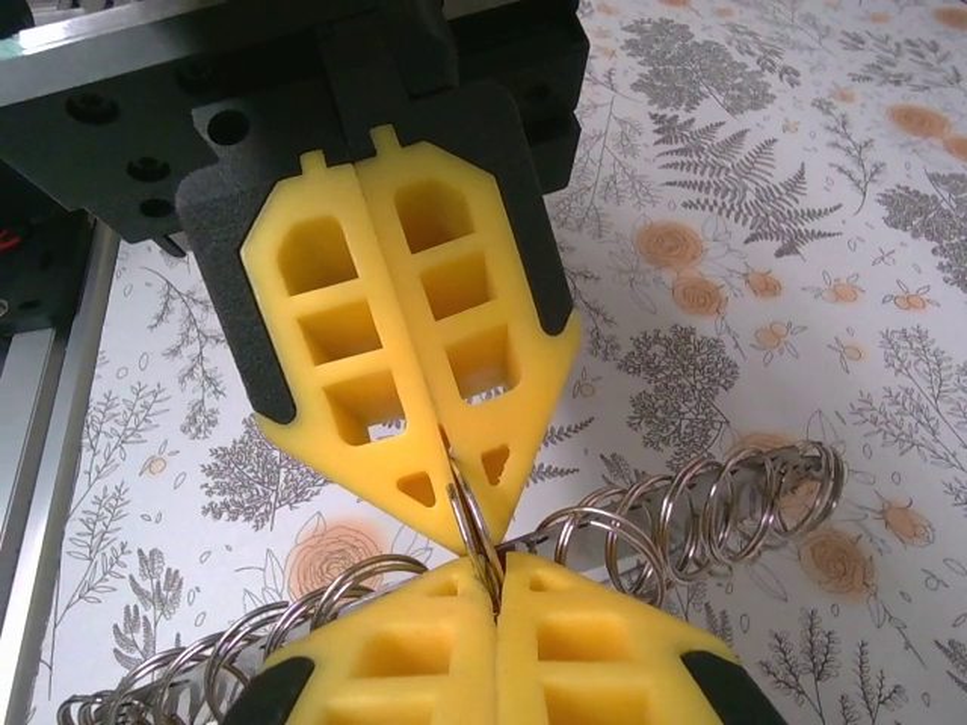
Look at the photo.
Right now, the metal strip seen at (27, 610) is 23.9 cm from the gripper tips.
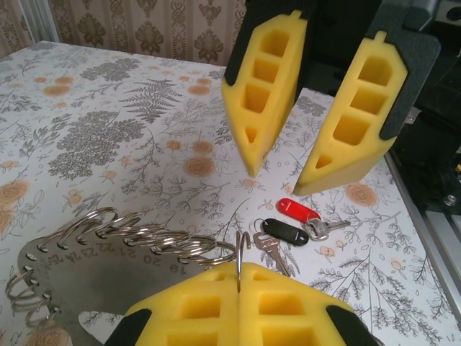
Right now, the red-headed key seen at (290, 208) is 22.4 cm from the gripper tips.
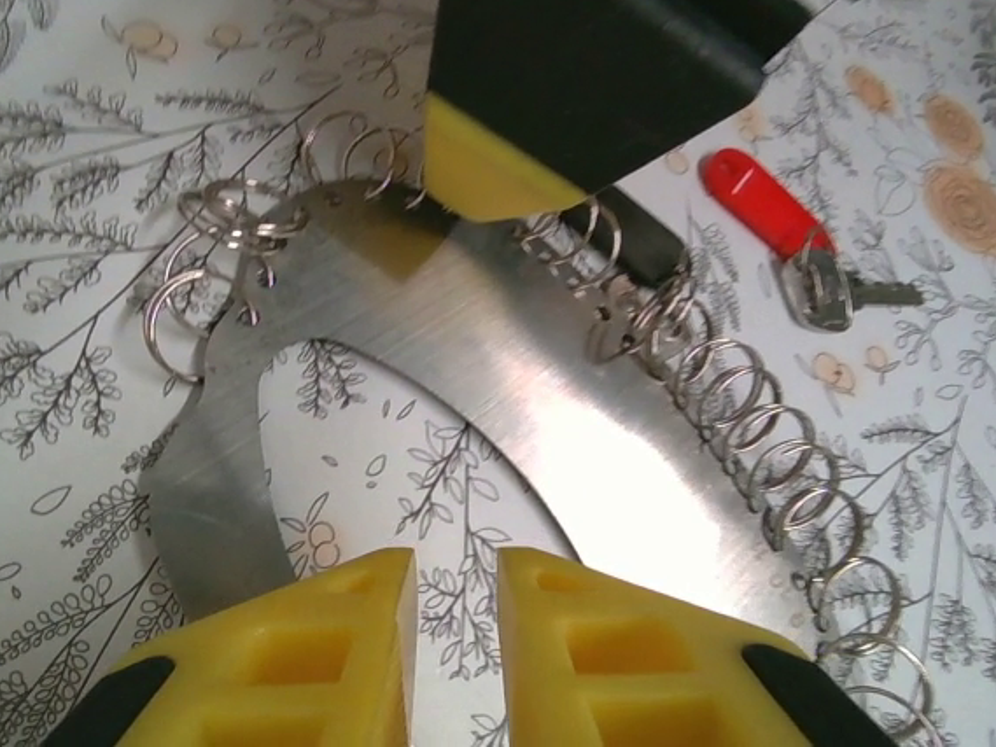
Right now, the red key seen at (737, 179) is 16.1 cm from the gripper tips.
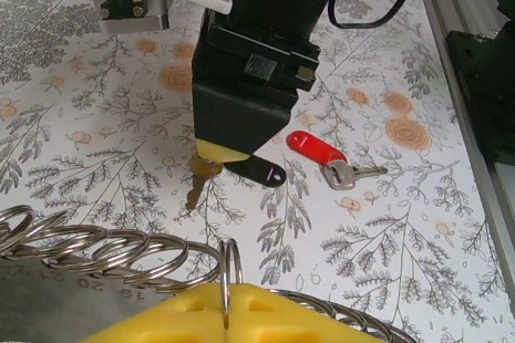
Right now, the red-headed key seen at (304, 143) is 25.9 cm from the gripper tips.
